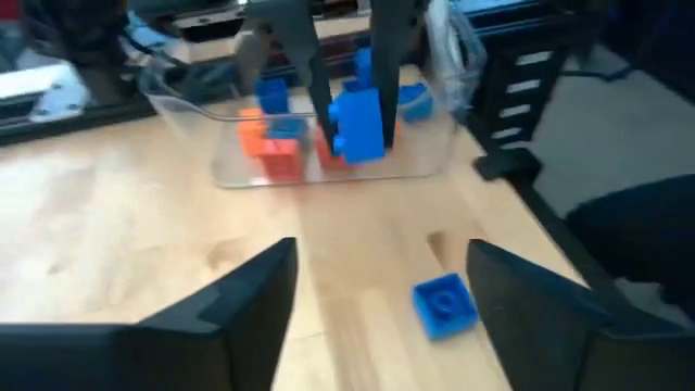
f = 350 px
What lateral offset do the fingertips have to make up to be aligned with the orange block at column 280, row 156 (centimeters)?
Roughly 7.2 cm to the left for the orange block at column 280, row 156.
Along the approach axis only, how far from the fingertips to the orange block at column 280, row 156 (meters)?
0.207 m in the pointing direction.
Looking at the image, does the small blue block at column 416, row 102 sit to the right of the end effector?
Yes.
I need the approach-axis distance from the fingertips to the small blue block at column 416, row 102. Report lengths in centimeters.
About 29.2 cm, forward only.
